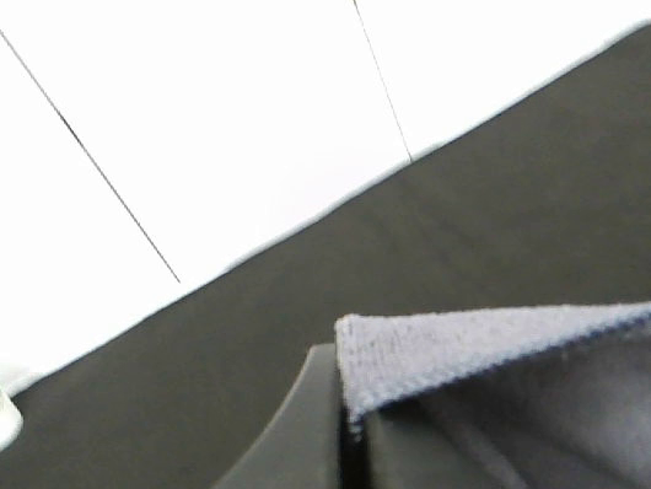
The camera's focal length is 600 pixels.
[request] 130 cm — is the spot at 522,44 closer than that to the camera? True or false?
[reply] true
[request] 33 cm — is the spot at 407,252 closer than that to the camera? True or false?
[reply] false
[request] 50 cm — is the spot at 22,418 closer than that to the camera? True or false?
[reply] false
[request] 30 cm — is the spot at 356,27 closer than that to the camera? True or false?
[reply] false
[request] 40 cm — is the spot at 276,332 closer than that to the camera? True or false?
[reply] false
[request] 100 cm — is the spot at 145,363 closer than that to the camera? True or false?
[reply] true
